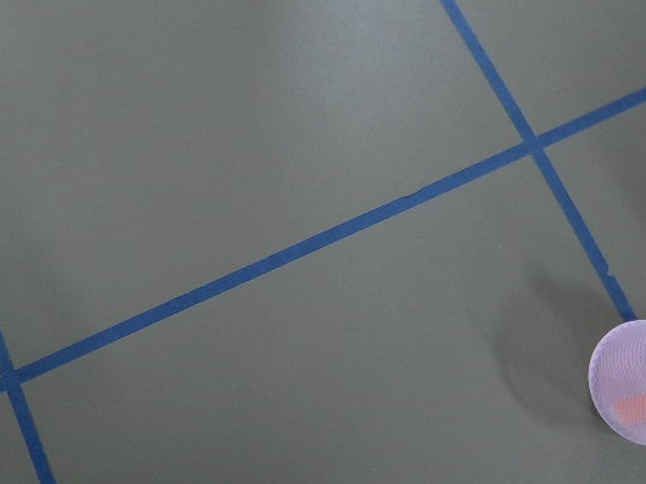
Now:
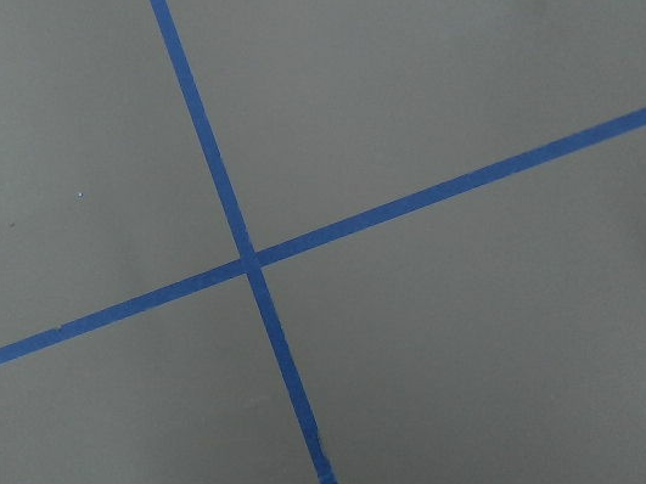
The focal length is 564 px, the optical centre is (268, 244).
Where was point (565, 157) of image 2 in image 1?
[283, 268]
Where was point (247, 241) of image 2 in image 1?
[7, 359]
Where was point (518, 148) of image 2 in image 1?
[244, 262]
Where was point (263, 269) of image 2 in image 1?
[22, 385]
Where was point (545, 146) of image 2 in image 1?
[266, 259]
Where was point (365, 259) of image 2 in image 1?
[115, 369]
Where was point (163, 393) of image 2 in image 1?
out of view
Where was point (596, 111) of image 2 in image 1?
[307, 227]
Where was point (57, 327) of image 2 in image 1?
out of view
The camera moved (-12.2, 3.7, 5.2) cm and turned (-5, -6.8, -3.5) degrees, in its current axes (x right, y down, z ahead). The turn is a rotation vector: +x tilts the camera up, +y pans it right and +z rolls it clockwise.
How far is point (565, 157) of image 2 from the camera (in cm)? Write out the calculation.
In image 1: (283, 268)
Lens distortion: small
Without the rotation = (283, 268) rotated by (5, 6.8, 3.5) degrees = (351, 222)
Shift in x = 351 - 565 = -214 px
Pixels from centre = 351 - 268 = 83 px
Depth = (focal length * move right - pixels from centre * move ahead) / shift = (564 * (-12.2) - 83 * 5.2) / (-214) = (-6880.8 - 431.6) / (-214) = -7312.4 / (-214) = 34.2 cm
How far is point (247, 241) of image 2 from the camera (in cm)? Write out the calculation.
In image 1: (7, 359)
Lens distortion: small
Without the rotation = (7, 359) rotated by (5, 6.8, 3.5) degrees = (82, 291)
Shift in x = 82 - 247 = -165 px
Pixels from centre = 82 - 268 = -186 px
Depth = (focal length * move right - pixels from centre * move ahead) / shift = (564 * (-12.2) - (-186) * 5.2) / (-165) = (-6880.8 - (-967.2)) / (-165) = -5913.6 / (-165) = 35.8 cm
